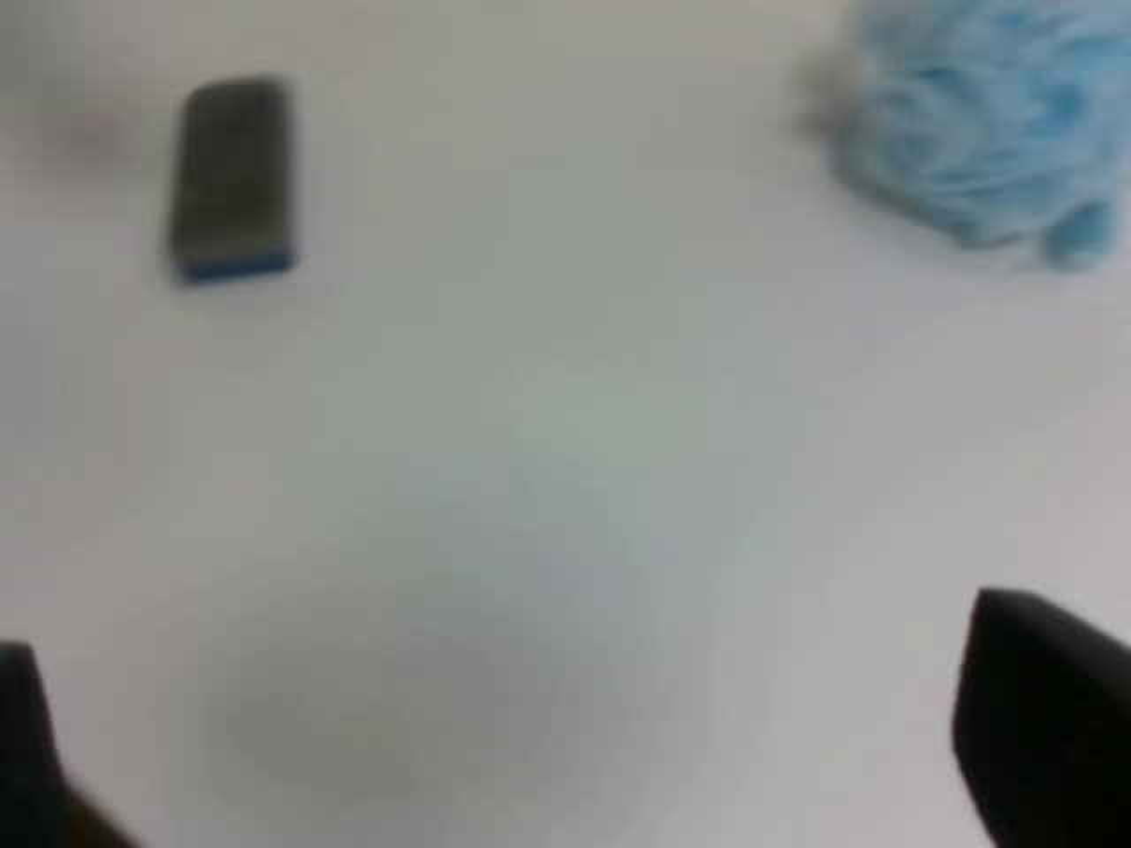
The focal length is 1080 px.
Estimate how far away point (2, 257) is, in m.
0.511
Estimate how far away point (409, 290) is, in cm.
49.5
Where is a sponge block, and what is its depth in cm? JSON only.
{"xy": [230, 177], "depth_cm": 52.5}
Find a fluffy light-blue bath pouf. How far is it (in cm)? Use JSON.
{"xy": [979, 126], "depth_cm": 44.4}
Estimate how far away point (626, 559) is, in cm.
41.6
